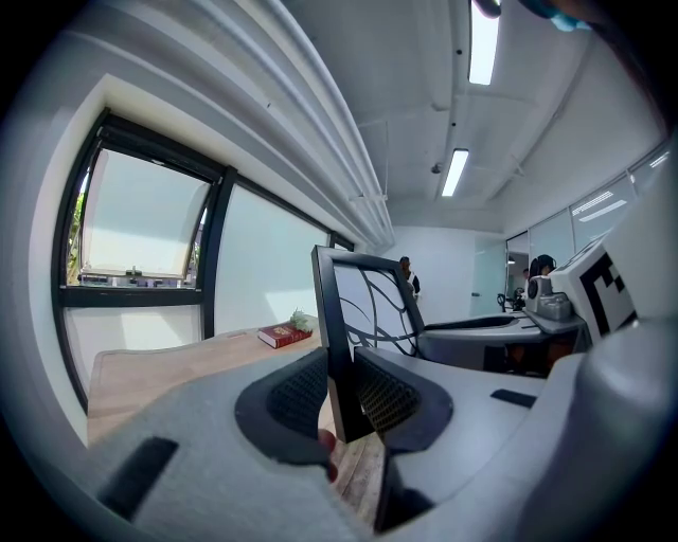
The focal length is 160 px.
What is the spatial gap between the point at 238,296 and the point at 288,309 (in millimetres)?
674

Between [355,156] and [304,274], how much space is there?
1423mm

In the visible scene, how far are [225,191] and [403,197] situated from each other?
4.06 m

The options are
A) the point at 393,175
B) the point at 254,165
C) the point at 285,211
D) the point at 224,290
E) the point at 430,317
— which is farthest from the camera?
the point at 430,317

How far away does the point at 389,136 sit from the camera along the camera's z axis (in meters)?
1.97

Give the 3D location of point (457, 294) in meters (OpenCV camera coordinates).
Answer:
(2.708, 0.577, 3.151)

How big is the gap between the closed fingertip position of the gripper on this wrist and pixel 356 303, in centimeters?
3.1

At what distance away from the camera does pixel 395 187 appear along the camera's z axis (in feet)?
11.32

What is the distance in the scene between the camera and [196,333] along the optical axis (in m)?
0.82

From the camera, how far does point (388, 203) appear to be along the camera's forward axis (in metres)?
3.98

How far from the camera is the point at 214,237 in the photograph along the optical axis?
864 millimetres

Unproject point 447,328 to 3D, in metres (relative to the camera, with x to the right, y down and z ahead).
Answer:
(0.104, 0.056, 0.130)

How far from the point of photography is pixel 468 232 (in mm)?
3195

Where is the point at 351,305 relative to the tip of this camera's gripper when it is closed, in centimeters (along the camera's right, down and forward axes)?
(0.2, -2.6, 1.2)

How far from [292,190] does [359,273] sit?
1.31 meters

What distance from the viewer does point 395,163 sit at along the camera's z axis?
8.497 feet

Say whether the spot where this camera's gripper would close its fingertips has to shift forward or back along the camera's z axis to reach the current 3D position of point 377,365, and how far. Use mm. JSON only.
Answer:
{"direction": "back", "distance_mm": 31}

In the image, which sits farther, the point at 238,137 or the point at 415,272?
the point at 415,272

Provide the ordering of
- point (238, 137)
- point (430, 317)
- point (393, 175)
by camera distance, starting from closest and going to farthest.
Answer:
1. point (238, 137)
2. point (393, 175)
3. point (430, 317)

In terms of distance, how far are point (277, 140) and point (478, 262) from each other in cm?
433.3

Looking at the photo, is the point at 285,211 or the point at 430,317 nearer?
the point at 285,211

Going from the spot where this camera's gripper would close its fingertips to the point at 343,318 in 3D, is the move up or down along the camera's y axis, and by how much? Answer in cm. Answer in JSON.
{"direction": "up", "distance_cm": 1.8}

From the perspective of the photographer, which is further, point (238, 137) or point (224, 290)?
point (224, 290)

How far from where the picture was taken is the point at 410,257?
142.72 inches

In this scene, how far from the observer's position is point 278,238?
1.52 meters

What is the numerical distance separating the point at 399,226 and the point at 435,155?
1894mm

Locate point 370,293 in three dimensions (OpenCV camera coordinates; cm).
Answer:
(2.7, 2.0, 13.2)
